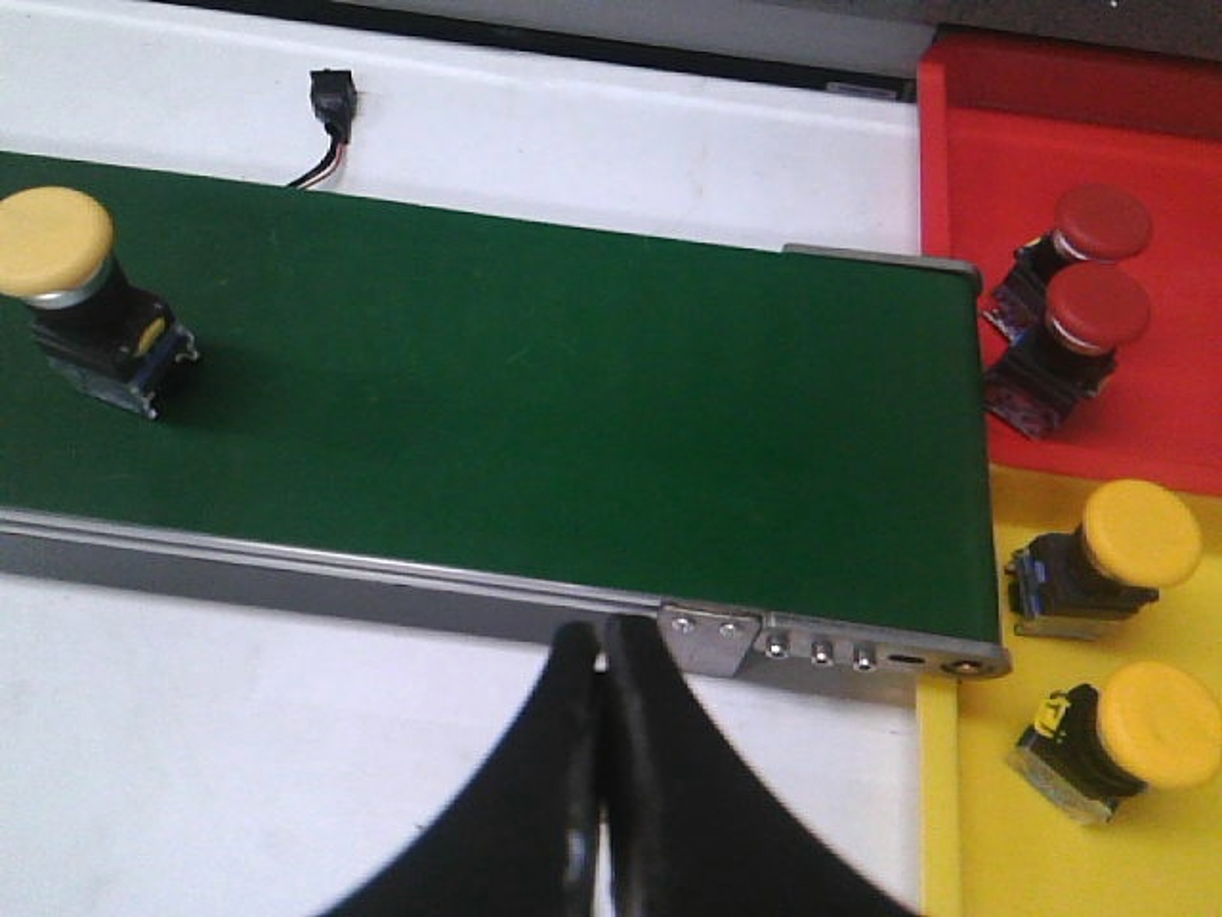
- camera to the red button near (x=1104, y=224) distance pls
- 37.6 cm
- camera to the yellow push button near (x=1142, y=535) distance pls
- 31.2 cm
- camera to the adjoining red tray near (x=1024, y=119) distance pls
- 51.2 cm
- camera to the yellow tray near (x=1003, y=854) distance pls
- 33.5 cm
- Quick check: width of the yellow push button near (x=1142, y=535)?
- 3.7 cm
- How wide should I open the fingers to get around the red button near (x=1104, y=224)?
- 3.5 cm
